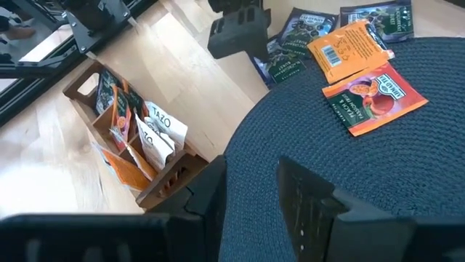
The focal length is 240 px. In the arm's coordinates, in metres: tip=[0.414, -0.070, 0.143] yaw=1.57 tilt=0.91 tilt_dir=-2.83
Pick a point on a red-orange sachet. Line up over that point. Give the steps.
Red-orange sachet: at (372, 96)
Where the gripper would land: (298, 215)
Gap right in the picture ≈ 0.092 m
Gap up in the picture ≈ 0.113 m
Picture right, in the arm's axes = (cos(yaw), sin(yaw)) = (cos(1.57), sin(1.57)) = (0.001, 1.000)
Picture up, in the arm's axes = (-sin(yaw), cos(yaw)) = (-1.000, 0.001)
Move = gap right × picture right + gap up × picture up = 0.092 × (0.001, 1.000) + 0.113 × (-1.000, 0.001) = (-0.113, 0.092) m
New position = tip + move = (0.414, -0.070) + (-0.113, 0.092) = (0.301, 0.022) m
Length of the move = √((-0.113)² + 0.092²) = 0.146 m
Lined up before the move (within 0.02 m)? 0.146 ≥ 0.02, so no
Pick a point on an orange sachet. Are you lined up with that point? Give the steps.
Orange sachet: at (347, 48)
Where the gripper would land: (298, 215)
Gap right in the picture ≈ 0.082 m
Gap up in the picture ≈ 0.181 m
Picture right, in the arm's axes = (cos(yaw), sin(yaw)) = (cos(1.57), sin(1.57)) = (0.001, 1.000)
Picture up, in the arm's axes = (-sin(yaw), cos(yaw)) = (-1.000, 0.001)
Move = gap right × picture right + gap up × picture up = 0.082 × (0.001, 1.000) + 0.181 × (-1.000, 0.001) = (-0.181, 0.082) m
New position = tip + move = (0.414, -0.070) + (-0.181, 0.082) = (0.233, 0.012) m
Length of the move = √((-0.181)² + 0.082²) = 0.199 m
Lined up (within 0.02 m)? 0.199 ≥ 0.02, so no
